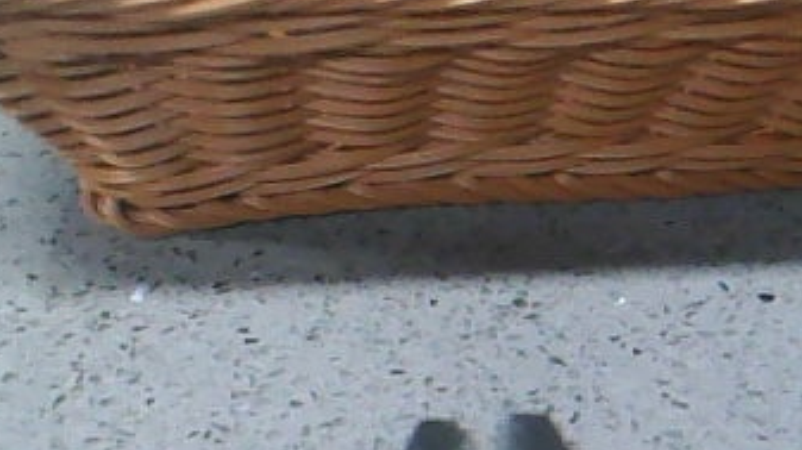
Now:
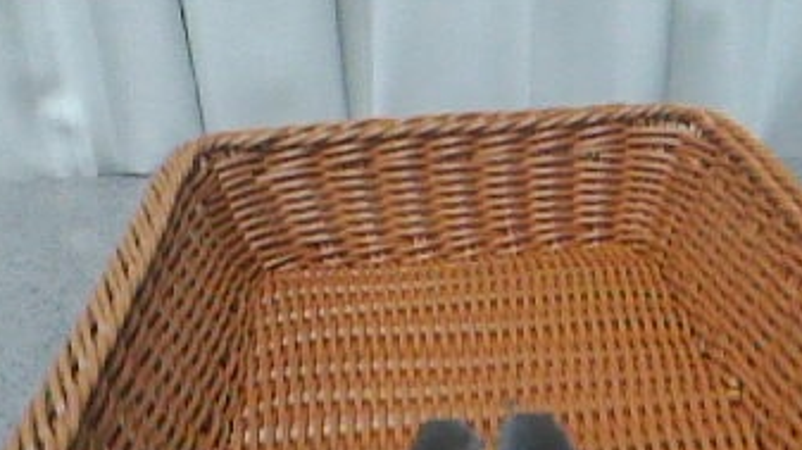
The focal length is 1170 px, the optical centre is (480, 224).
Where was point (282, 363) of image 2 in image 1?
out of view
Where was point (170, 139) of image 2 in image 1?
out of view
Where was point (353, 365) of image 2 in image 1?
out of view
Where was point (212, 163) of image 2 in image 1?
out of view
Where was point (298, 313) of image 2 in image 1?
out of view
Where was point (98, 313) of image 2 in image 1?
out of view
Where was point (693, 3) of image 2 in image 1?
out of view
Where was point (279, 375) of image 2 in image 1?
out of view
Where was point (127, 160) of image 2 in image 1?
out of view
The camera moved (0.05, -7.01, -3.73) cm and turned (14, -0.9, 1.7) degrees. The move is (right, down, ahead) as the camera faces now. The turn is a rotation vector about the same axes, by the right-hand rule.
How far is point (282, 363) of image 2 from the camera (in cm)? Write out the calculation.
Same point in image 1: out of view, so can't triangulate
Depth by eye ≈ 42.7 cm
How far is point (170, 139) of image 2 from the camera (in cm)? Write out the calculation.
Same point in image 1: out of view, so can't triangulate
Depth by eye ≈ 65.9 cm
